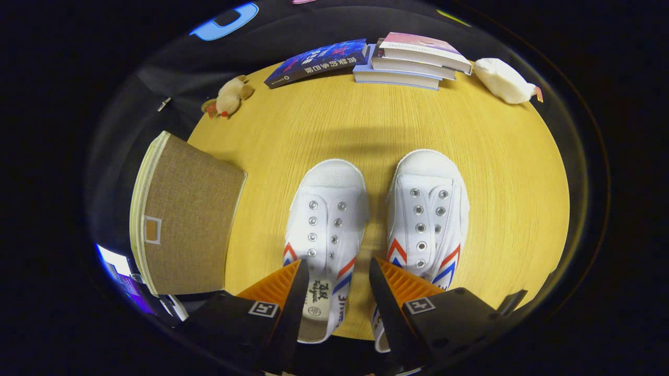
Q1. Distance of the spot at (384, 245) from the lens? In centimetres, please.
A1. 18.2cm

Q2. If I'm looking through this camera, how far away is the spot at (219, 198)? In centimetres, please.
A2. 22.1cm

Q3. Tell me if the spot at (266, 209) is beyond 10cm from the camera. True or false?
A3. true

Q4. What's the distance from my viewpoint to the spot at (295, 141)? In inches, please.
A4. 10.3in

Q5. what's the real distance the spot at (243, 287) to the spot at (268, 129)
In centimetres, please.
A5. 33.7cm

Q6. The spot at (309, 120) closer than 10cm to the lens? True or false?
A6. false

